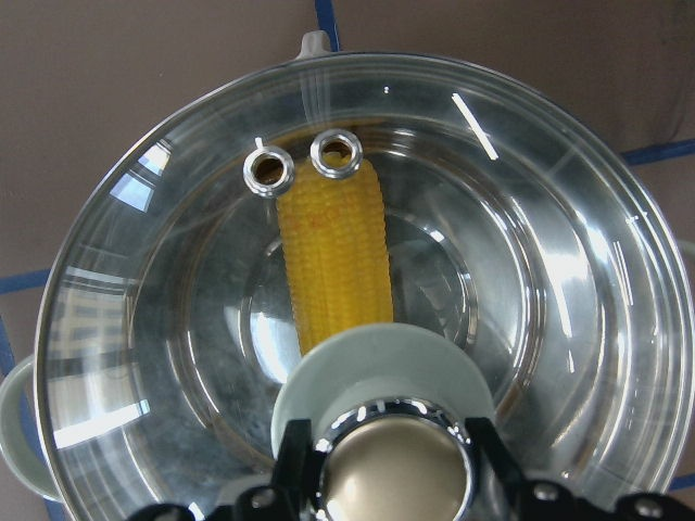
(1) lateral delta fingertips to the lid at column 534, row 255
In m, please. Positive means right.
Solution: +0.080
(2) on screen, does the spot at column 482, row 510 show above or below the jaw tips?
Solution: below
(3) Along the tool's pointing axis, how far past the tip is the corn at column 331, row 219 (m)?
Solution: 0.076
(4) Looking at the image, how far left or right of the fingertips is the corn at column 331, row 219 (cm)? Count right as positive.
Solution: -2.1
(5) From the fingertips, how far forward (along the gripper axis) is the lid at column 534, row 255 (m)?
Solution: 0.097
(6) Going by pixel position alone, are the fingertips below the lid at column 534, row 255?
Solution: yes
